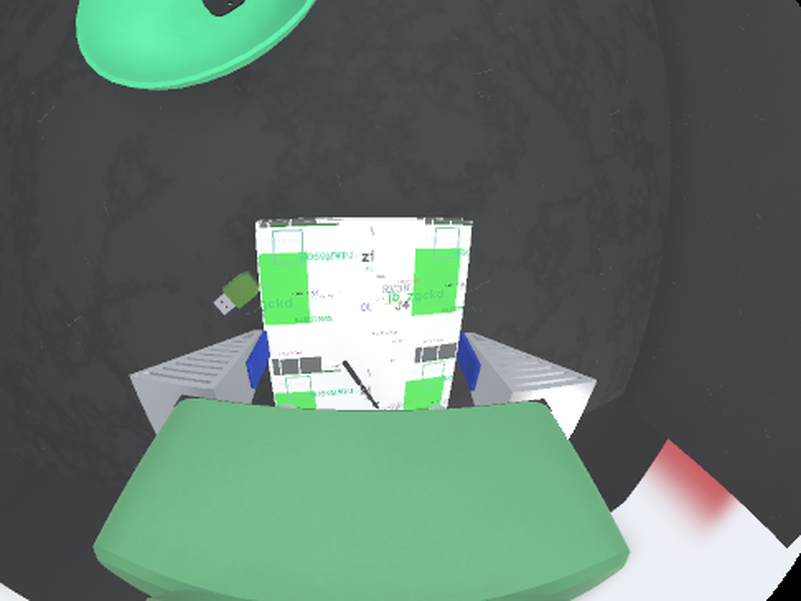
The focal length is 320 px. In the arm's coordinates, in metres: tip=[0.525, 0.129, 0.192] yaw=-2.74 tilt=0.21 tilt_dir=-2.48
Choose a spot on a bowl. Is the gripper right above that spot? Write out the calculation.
Bowl: pixel (175, 5)
Where the gripper would land: (334, 273)
Gap right in the image ≈ -0.116 m
Gap up in the image ≈ 0.198 m
Image right, in the arm's axes = (cos(yaw), sin(yaw)) = (cos(-2.74), sin(-2.74)) = (-0.920, -0.391)
Image up, in the arm's axes = (-sin(yaw), cos(yaw)) = (0.391, -0.920)
Move = gap right * image right + gap up * image up = -0.116 * (-0.920, -0.391) + 0.198 * (0.391, -0.920) = (0.184, -0.137) m
New position = tip + move = (0.525, 0.129) + (0.184, -0.137) = (0.709, -0.008) m
Length of the move = sqrt(0.184^2 + (-0.137)^2) = 0.229 m
Lined up (within 0.02 m)? 0.229 >= 0.02, so no
